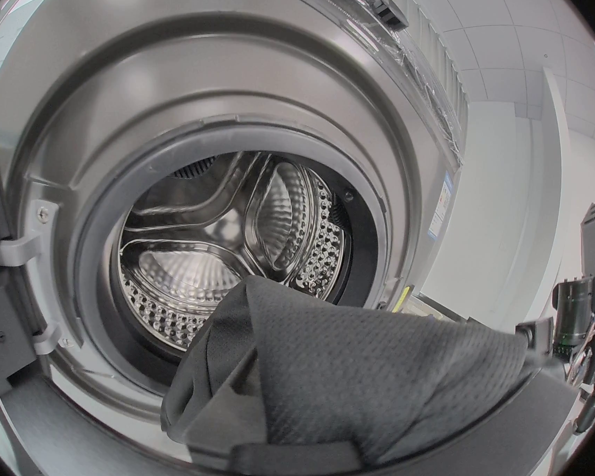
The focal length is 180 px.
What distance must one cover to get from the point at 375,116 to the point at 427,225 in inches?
7.93

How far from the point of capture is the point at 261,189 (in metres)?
0.42

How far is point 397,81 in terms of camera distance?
13.2 centimetres

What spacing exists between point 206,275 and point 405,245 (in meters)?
0.43

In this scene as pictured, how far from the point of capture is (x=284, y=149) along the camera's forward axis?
113 mm

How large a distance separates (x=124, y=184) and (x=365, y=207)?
0.19 meters

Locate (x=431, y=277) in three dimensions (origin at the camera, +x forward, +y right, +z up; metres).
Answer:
(1.988, 1.706, -0.505)

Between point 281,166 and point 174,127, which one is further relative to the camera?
point 281,166

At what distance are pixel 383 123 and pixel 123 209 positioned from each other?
222 mm

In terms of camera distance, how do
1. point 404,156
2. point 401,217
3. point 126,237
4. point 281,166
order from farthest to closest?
point 281,166
point 126,237
point 401,217
point 404,156

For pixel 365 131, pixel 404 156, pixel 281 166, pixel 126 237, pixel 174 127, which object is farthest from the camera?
pixel 281 166

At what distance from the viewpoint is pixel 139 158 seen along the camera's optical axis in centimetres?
7.4

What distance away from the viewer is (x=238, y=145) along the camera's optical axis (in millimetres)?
98

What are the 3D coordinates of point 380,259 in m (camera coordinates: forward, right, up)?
(0.216, 0.104, -0.027)

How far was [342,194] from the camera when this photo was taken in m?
0.18

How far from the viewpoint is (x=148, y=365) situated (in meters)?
0.13

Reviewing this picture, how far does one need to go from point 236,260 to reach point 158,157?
0.38 m

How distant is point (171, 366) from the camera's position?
0.17 meters

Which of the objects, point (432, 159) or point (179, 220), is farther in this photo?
point (179, 220)

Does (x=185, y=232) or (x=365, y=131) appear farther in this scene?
(x=185, y=232)

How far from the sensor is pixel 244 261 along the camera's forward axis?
44.7cm

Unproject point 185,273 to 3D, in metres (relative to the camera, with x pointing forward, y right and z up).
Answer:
(0.386, -0.267, -0.088)

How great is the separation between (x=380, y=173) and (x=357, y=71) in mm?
101
